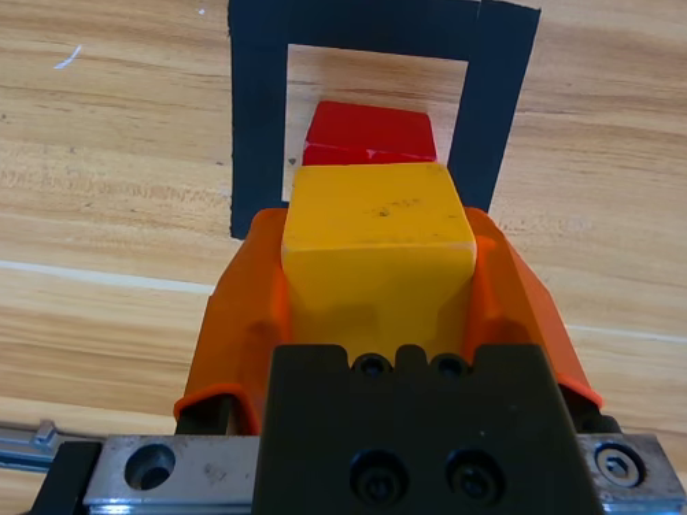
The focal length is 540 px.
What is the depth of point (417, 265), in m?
0.116
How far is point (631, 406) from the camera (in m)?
0.260
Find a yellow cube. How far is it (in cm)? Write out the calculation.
Position in the image: (379, 240)
Edges: (283, 264), (473, 258)
Size in pixels = √((473 − 283)² + (264 − 258)²) = 190 px
Real size ≈ 4.1 cm
Depth = focal length × real size / size in pixels = 540 × 4.1 / 190 = 11.7 cm
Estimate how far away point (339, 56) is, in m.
0.186
